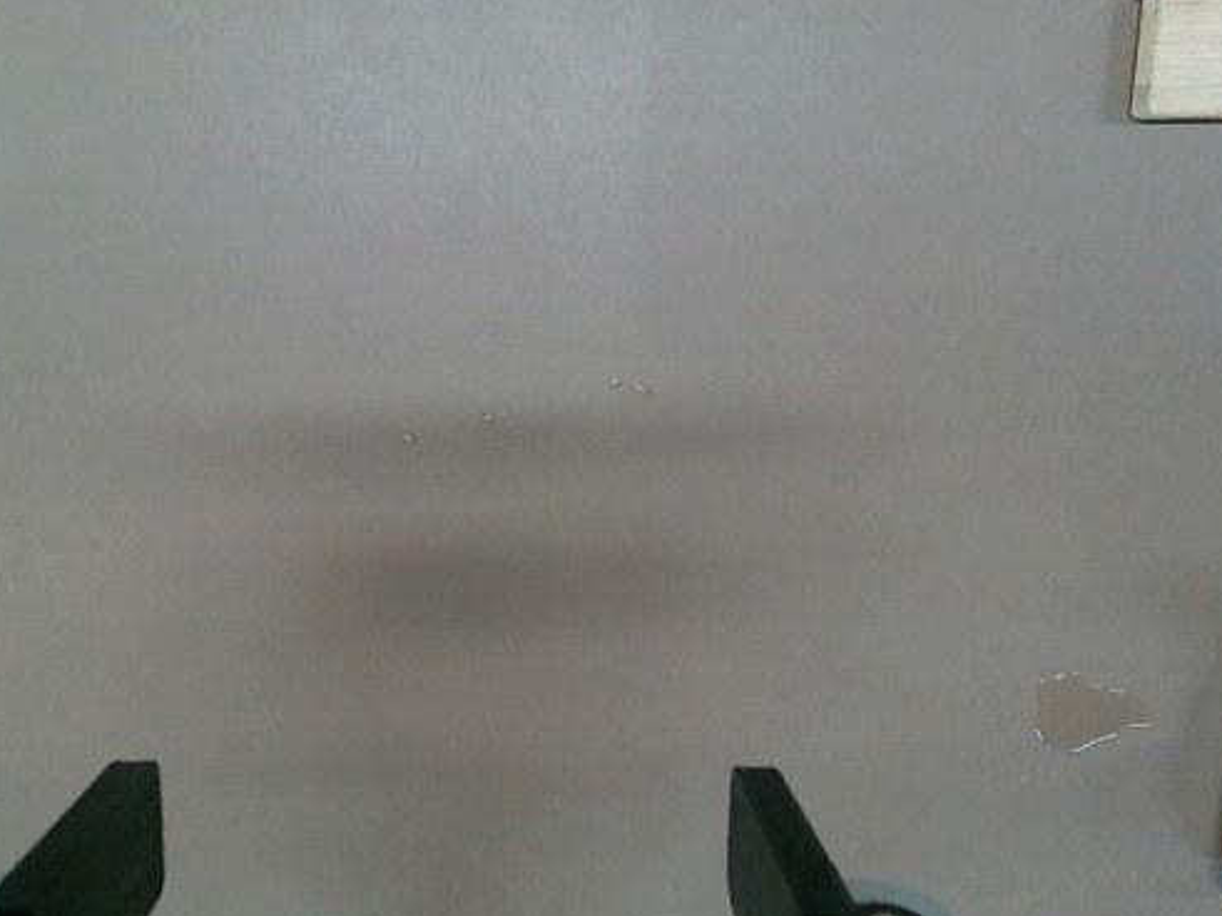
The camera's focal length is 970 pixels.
Find the distance between the small wet spill at pixel [1086, 713] and the camera.

56.9 cm.

Teleop here, how wide is the small wet spill at pixel [1086, 713] so I can set the jaws?

5.3 cm.

